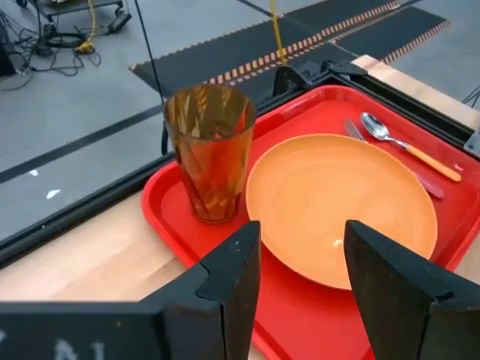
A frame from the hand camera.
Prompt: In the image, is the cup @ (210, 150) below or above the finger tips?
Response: above

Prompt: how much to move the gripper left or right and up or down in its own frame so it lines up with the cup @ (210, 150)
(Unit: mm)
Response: left by 71 and down by 20

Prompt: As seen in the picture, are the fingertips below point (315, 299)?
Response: no

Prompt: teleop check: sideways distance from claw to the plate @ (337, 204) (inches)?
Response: right by 3.0

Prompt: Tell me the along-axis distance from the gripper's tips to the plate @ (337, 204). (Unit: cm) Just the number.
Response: 31.6

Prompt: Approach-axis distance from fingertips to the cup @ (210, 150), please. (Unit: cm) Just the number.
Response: 20.0

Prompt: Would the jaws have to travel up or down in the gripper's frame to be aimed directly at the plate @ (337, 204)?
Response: down

